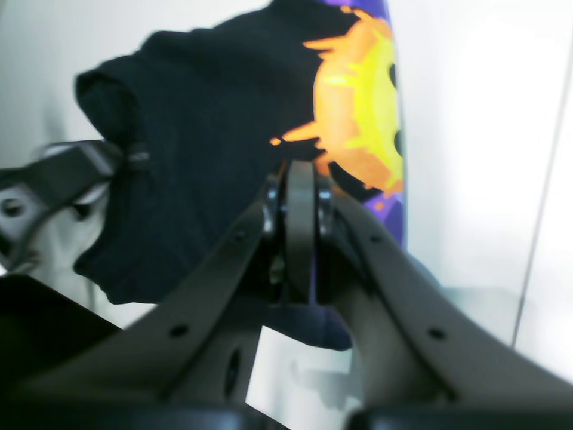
Query: The spot at pixel (55, 31) and the spot at pixel (470, 40): distance (centimeters)? Just the number.
Result: 45.6
Query: the depth at the spot at pixel (470, 40) (centimeters)? Just the number.
Result: 15.4
Query: The spot at pixel (481, 211) or the spot at pixel (194, 288), which one's closer?
Result: spot at pixel (194, 288)
Query: Roughly how much farther back than the spot at pixel (435, 177) is the spot at pixel (273, 88) (centimeters)? Just the number.
Result: 4.8
Query: Which of these is closer to the viewer: the spot at pixel (234, 271) or the spot at pixel (55, 31)?
Result: spot at pixel (234, 271)
Query: The spot at pixel (481, 211) and the spot at pixel (273, 88): distance (centimeters)? Just the number.
Result: 14.2
